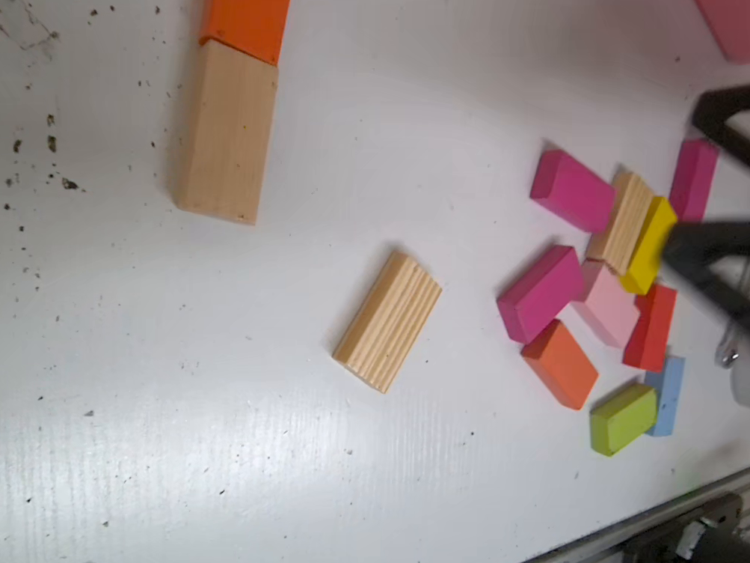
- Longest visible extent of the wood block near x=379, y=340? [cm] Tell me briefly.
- Estimated 6.1 centimetres.
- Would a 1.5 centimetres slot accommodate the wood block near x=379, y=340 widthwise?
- no
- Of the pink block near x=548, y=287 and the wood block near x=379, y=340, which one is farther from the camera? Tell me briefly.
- The pink block is more distant.
